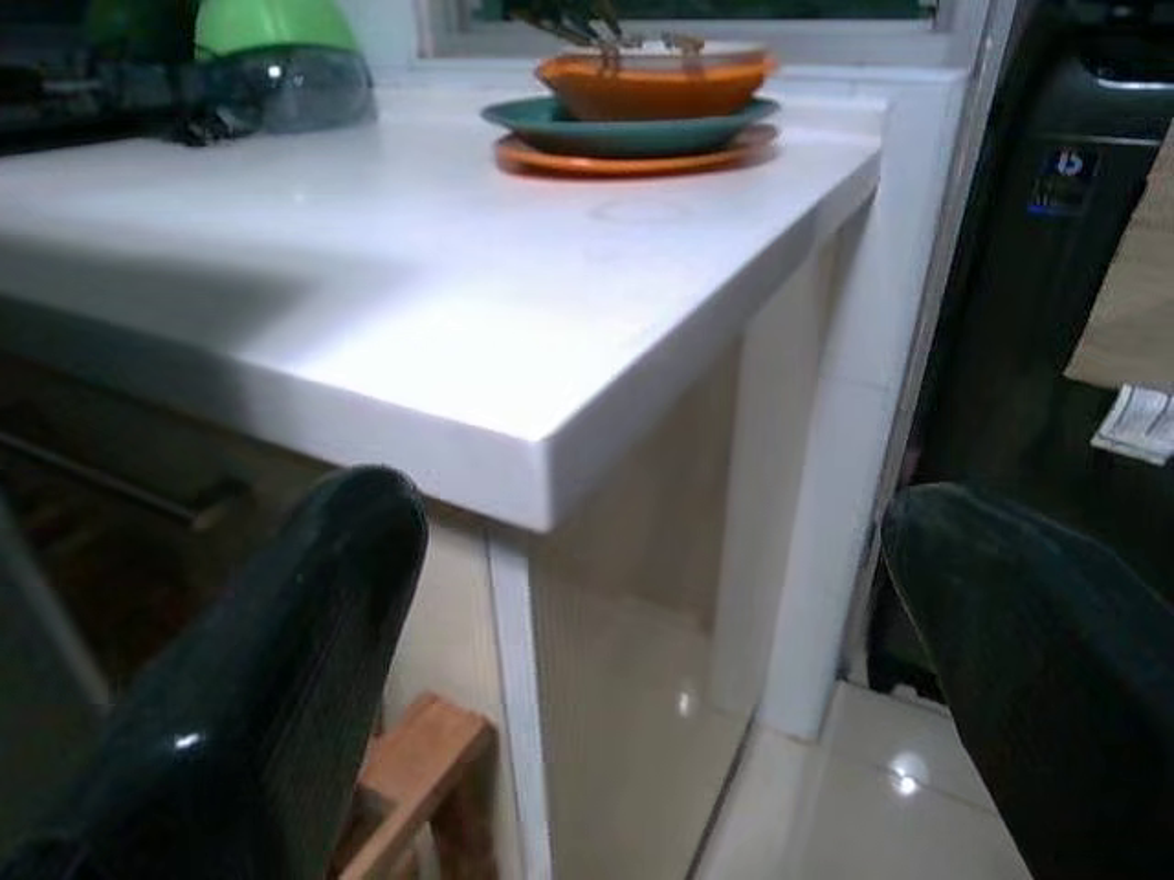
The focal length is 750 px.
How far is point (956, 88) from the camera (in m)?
0.607
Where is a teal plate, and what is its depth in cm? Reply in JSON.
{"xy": [633, 142], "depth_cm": 50.4}
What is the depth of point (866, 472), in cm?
79.4
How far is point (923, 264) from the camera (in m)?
0.673
